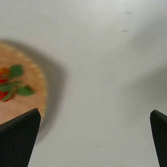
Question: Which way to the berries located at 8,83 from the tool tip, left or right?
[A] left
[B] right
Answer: [A]

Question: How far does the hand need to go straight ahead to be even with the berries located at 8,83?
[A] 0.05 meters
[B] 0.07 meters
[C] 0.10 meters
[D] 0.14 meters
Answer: [D]

